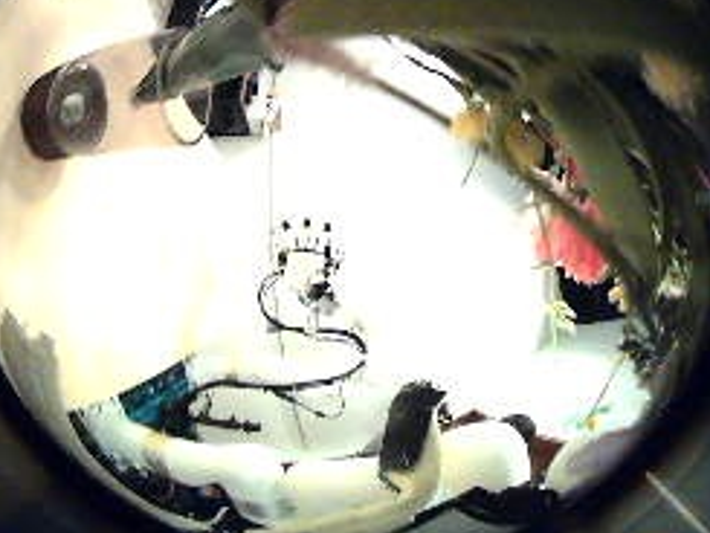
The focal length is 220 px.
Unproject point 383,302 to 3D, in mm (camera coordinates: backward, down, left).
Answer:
(-1567, 251, -193)

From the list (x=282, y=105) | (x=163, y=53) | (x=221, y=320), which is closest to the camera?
(x=163, y=53)

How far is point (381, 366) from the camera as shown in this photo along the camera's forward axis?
5.095 feet

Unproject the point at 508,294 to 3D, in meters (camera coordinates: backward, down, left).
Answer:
(-1.810, 0.359, -1.333)

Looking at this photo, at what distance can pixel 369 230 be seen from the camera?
1578 millimetres

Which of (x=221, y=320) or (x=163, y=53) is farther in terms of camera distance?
(x=221, y=320)

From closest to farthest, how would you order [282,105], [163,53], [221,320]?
1. [163,53]
2. [221,320]
3. [282,105]

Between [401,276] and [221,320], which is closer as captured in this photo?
[221,320]

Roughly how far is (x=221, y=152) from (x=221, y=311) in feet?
4.271

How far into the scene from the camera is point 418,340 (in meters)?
1.612

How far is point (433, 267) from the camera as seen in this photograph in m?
1.667

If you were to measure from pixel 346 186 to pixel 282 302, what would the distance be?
3.079ft

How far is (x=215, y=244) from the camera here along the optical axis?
82.8cm

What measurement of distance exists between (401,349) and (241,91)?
7.009 feet

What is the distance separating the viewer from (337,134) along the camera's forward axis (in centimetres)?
160.4

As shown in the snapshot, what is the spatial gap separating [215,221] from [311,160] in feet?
3.286

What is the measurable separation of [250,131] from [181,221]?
1.333 meters

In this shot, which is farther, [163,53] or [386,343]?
[386,343]

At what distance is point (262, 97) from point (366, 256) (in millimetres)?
1473

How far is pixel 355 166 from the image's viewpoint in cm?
160.8

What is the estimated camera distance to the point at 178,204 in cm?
50.8

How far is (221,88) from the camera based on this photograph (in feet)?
3.398

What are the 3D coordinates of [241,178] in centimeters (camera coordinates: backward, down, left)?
(-143.6, -59.8, 85.9)
